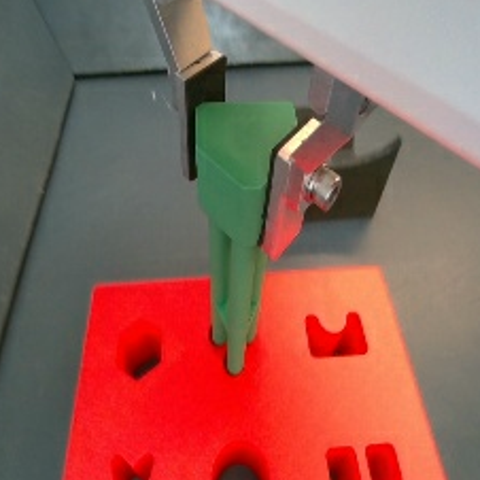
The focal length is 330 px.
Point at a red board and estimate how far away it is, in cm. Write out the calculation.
Position in the image: (334, 423)
Edges: (77, 400), (419, 400)
Span in pixels = 419 - 77 = 342 px
True span ~ 22.6 cm
Distance from the camera = focal length * true span / span in pixels = 330 * 22.6 / 342 = 21.8 cm
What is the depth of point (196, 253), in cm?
33.7
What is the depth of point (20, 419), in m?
0.264
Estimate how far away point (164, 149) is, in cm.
41.1
